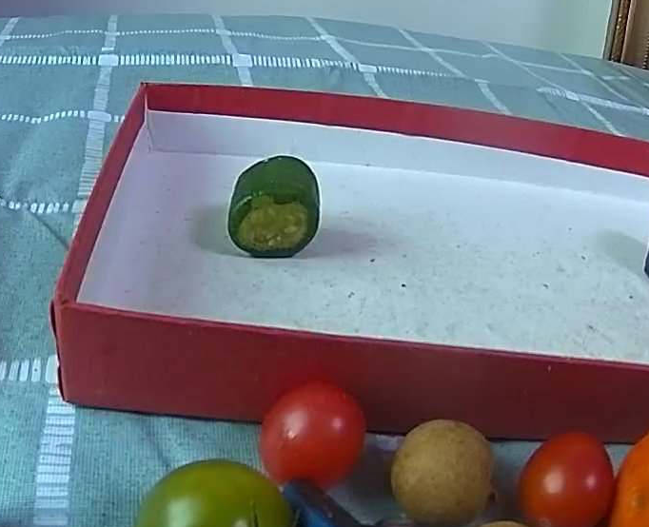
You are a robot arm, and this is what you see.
How far does the spot at [37, 468] lie from the point of view of this shot? No need to be exact.
6 in
Quick check: how far is the spot at [376, 160] from the spot at [37, 468]? No need to be exact.
9 in
Give me the range from the camera to the spot at [81, 168]. No need to be exact.
12 in
From the camera's viewpoint, is the spot at [130, 437] closer in than the spot at [455, 302]? Reply YES or NO.
YES
In this photo, does the spot at [456, 478] lie less than 9 in from the point the shot was taken from? Reply YES or NO.
YES
whats closer to the camera the spot at [376, 160] or the spot at [351, 318]
The spot at [351, 318]
